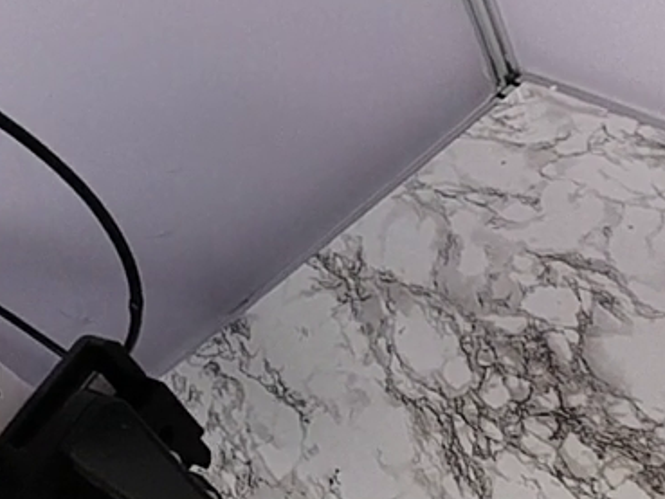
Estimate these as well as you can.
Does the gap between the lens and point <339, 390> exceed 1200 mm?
No
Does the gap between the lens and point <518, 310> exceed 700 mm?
No
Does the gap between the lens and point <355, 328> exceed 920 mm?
No
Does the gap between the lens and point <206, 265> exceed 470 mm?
Yes
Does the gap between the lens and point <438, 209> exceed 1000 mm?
No
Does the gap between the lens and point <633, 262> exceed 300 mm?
Yes
